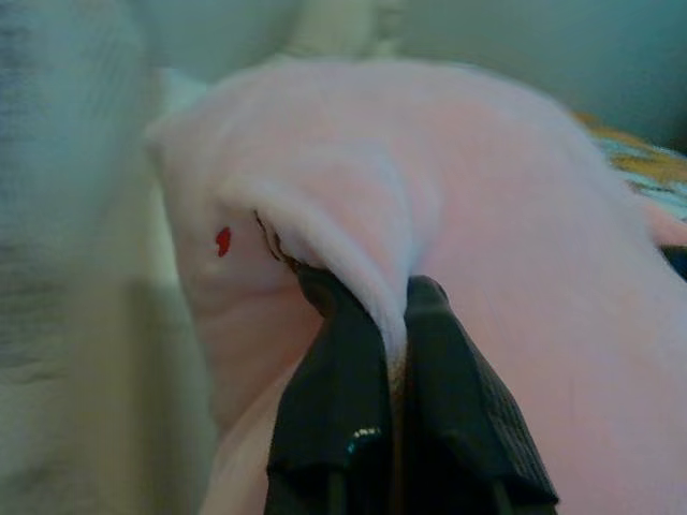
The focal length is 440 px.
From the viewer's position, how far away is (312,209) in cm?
8.6

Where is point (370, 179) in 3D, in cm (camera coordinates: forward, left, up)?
(10.0, -0.6, 1.8)

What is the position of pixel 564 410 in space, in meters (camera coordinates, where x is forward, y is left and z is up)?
(0.086, -0.043, -0.030)

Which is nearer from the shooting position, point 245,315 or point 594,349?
point 594,349

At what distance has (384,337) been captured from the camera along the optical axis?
6.9 cm

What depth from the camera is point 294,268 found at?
0.091 m

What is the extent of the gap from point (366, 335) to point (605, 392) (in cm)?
6.2

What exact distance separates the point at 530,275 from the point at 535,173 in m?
0.047

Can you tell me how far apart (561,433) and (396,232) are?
4.9cm

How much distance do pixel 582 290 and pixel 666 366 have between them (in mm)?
25

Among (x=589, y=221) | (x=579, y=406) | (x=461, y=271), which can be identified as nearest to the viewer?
(x=579, y=406)

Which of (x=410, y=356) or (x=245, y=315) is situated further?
(x=245, y=315)

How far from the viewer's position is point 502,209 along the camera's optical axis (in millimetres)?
133

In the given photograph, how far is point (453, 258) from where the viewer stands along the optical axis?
0.382ft

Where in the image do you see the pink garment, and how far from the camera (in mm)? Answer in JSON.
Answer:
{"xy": [451, 216], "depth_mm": 126}

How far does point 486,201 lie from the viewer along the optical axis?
13.4cm

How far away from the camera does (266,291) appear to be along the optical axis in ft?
0.381

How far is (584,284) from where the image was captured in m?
0.119
